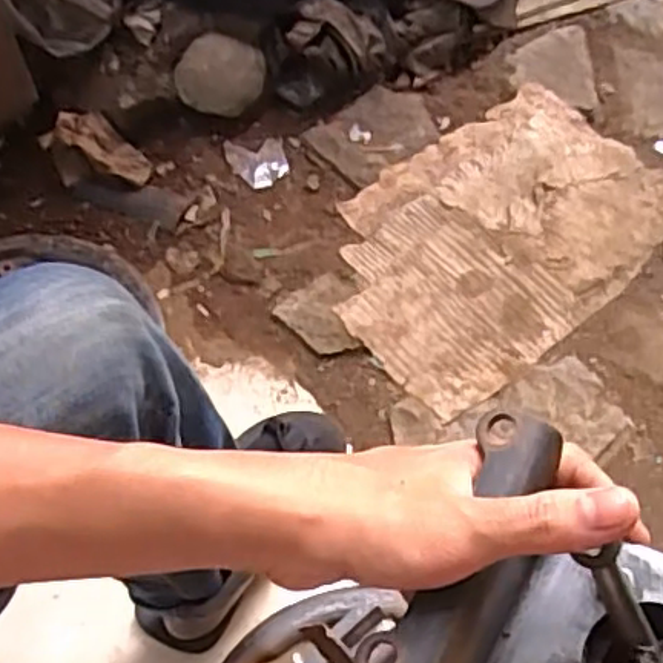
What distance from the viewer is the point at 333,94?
43.99 inches

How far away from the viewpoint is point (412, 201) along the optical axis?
102.9 centimetres

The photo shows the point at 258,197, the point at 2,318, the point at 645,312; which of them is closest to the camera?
the point at 2,318

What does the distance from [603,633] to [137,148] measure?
2.946 ft

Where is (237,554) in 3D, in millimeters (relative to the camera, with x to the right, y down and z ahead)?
(-33, 79, 303)

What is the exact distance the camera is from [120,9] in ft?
3.562

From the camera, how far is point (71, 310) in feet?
1.262

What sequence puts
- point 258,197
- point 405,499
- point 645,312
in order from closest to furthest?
point 405,499 < point 645,312 < point 258,197

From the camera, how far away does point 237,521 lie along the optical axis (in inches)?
11.45

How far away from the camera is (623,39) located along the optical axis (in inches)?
47.43

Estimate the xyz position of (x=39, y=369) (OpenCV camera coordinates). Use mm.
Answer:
(-122, 16, 364)

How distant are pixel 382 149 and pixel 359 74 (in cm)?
9.9

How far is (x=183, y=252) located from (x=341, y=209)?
192 millimetres

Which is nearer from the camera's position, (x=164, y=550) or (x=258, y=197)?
(x=164, y=550)

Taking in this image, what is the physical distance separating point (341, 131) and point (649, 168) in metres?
0.376

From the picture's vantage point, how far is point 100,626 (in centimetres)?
77.5

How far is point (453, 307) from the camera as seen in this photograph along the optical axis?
0.951 meters

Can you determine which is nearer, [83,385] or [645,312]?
[83,385]

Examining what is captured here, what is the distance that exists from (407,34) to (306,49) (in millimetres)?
146

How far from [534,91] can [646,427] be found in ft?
1.527

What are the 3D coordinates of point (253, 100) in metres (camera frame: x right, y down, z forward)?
(-0.094, -0.278, 1.079)

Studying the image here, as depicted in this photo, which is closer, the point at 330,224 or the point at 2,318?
the point at 2,318

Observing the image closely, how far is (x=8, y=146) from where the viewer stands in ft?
3.487
